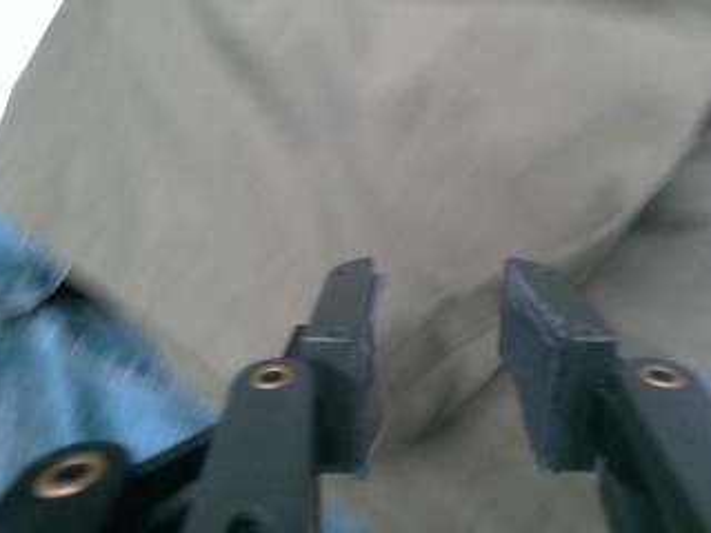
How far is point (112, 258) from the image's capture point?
20.3cm

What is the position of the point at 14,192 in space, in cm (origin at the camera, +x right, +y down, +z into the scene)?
(-14.4, -3.2, 21.8)

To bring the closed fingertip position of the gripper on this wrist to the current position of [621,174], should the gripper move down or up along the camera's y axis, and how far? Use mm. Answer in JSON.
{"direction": "up", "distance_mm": 38}

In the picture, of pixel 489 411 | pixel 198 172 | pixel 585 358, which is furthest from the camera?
pixel 198 172

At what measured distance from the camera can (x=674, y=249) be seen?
160 mm

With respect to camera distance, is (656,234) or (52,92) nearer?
(656,234)

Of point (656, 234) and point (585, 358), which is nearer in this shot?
point (585, 358)

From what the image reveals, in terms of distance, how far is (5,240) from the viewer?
0.265m

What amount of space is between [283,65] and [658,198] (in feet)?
0.507

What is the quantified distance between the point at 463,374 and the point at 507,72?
0.113 meters

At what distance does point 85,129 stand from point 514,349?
0.691 ft

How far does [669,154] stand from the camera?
0.157 m

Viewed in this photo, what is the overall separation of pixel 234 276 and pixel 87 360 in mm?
100

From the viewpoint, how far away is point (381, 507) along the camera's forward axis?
149 millimetres

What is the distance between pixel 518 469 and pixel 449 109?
0.127 metres

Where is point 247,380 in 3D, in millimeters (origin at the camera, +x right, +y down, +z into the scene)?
(-15, 16, 70)

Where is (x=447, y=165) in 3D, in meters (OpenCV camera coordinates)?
(0.034, -0.037, 0.174)

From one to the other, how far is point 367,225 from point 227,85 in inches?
3.50

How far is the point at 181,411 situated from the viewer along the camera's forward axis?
229mm

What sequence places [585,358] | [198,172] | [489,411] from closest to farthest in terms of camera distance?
1. [585,358]
2. [489,411]
3. [198,172]

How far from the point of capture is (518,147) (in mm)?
168

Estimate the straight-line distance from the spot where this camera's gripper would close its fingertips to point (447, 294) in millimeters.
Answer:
53

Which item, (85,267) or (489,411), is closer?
(489,411)

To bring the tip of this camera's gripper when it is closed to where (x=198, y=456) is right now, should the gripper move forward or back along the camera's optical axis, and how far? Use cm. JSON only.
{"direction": "back", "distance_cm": 4.3}

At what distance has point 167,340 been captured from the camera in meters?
0.190

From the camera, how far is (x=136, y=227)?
204 millimetres

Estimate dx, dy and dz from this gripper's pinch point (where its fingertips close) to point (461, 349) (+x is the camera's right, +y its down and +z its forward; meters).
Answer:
(0.015, 0.021, 0.043)
